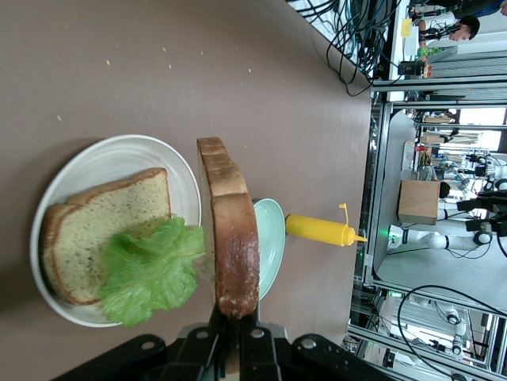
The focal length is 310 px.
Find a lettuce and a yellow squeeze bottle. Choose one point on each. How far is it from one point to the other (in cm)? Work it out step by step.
Lettuce: at (150, 270), depth: about 31.8 cm
Yellow squeeze bottle: at (315, 229), depth: about 68.7 cm
Offset in the image plane: about 24.2 cm
Depth offset = 68.7 - 31.8 = 36.9 cm
Distance = sqrt(offset in the image plane^2 + depth offset^2) = sqrt(24.2^2 + 36.9^2) = 44.1 cm
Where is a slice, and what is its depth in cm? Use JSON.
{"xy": [231, 238], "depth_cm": 12.7}
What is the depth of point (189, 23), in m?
0.389
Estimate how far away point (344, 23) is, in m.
0.883
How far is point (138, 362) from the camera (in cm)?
10.0
